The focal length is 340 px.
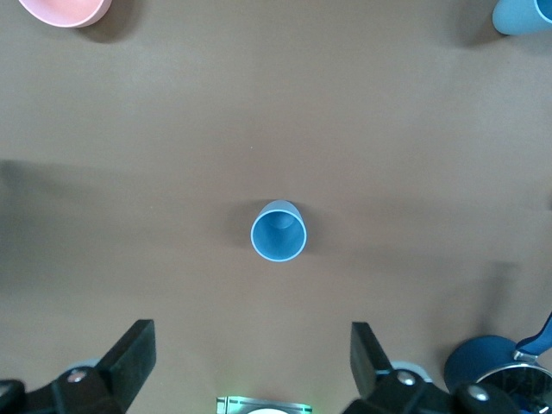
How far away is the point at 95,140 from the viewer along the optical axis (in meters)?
0.55

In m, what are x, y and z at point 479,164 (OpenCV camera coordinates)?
(0.324, -0.071, 0.534)

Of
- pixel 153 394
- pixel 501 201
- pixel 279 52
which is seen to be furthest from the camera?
pixel 153 394

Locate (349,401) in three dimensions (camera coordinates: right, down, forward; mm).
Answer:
(146, 394, 675)

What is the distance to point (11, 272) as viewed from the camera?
62.1 cm

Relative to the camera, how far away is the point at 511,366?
0.53 m

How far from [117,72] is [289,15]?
0.28 metres

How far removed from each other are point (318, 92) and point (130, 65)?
11.55 inches

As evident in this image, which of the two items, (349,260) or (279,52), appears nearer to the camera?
(279,52)

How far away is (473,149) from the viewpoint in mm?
528

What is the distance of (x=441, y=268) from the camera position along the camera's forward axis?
1.923ft

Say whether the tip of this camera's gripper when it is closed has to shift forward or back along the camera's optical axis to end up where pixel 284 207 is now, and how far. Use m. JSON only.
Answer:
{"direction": "forward", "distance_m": 0.323}

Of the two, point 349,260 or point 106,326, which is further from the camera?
point 106,326

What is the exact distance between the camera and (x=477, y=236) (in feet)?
1.86

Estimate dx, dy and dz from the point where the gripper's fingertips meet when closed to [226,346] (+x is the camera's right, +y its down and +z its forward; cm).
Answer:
(-9.0, 20.9, 48.4)

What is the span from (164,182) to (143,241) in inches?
4.66

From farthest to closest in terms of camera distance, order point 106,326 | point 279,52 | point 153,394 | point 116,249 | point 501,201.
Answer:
point 153,394 → point 106,326 → point 116,249 → point 501,201 → point 279,52

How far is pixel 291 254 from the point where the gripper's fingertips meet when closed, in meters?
0.32

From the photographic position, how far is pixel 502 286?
591 millimetres

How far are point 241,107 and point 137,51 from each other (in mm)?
179

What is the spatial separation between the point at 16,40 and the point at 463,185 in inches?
29.09

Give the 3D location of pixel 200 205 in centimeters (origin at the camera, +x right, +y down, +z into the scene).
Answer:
(-13.3, -0.5, 57.1)

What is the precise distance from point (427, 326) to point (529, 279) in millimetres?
194

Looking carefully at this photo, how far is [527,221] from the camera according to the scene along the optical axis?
556 mm

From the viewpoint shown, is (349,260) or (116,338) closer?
(349,260)

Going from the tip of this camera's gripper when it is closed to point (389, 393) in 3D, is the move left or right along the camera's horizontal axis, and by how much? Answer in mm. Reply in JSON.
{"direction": "right", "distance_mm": 43}

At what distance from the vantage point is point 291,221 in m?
0.56
